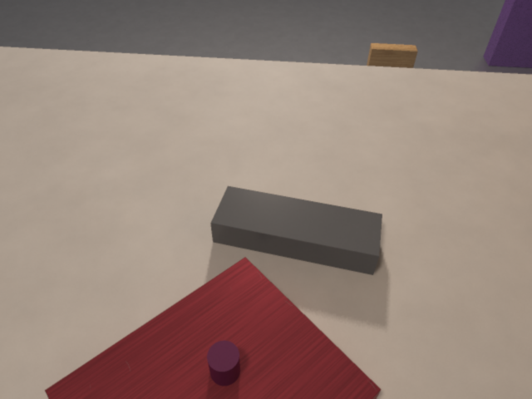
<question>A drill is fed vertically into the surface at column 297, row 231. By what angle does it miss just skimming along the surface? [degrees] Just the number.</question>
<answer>90</answer>
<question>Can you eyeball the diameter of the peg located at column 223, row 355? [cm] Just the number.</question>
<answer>2.0</answer>
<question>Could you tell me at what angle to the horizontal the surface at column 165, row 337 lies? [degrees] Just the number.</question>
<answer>0</answer>
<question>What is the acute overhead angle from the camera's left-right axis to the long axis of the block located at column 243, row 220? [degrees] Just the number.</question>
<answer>14</answer>
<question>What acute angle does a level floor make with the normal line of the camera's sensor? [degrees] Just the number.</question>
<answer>45</answer>
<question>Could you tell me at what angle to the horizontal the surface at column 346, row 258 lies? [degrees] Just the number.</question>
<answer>90</answer>
